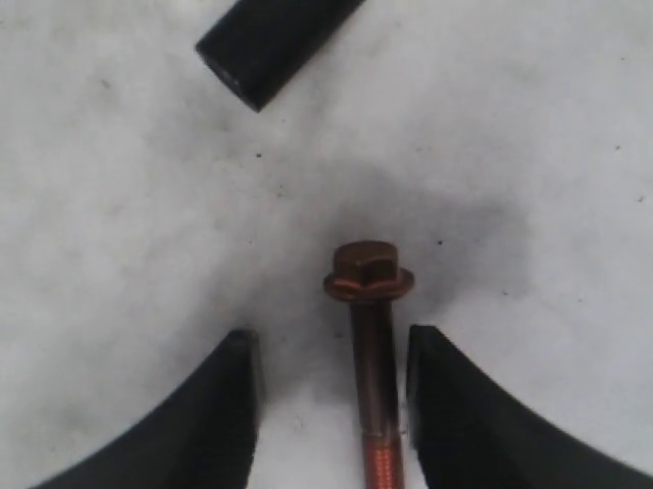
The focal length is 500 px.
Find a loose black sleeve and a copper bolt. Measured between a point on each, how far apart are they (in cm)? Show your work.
Loose black sleeve: pixel (270, 42), depth ≈ 10.2 cm
Copper bolt: pixel (373, 336), depth ≈ 11.8 cm
Difference in the image plane ≈ 6.7 cm
Depth difference = 11.8 − 10.2 = 1.6 cm
Total distance = √(difference in the image plane² + depth difference²) = √(6.7² + 1.6²) = 6.9 cm
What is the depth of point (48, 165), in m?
0.106
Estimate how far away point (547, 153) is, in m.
0.130
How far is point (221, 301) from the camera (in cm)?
12.0
